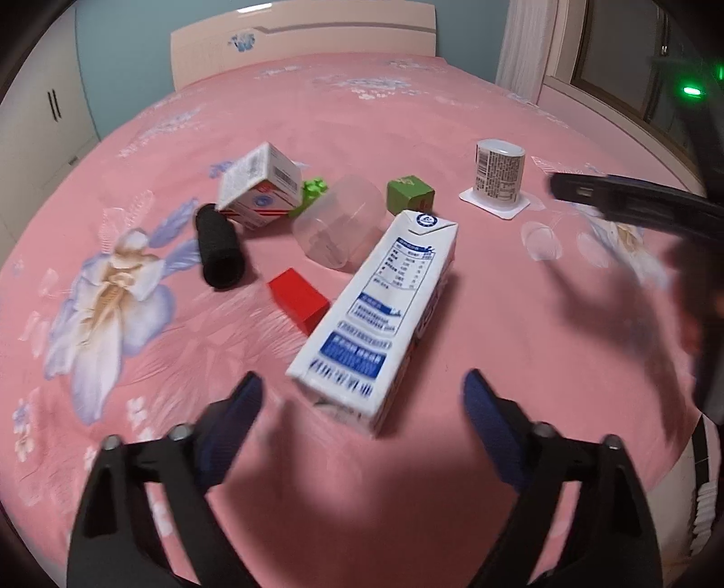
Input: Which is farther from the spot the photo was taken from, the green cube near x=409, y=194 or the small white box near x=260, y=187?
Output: the green cube
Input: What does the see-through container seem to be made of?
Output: It seems to be made of clear plastic.
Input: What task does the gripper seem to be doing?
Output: It seems to be reaching toward objects on a bed, perhaps to pick one up.
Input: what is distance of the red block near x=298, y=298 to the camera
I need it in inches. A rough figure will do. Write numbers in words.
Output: six inches
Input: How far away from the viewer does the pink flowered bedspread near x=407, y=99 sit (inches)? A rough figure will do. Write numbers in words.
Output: nineteen inches
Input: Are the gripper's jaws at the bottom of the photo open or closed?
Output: The jaws are open.
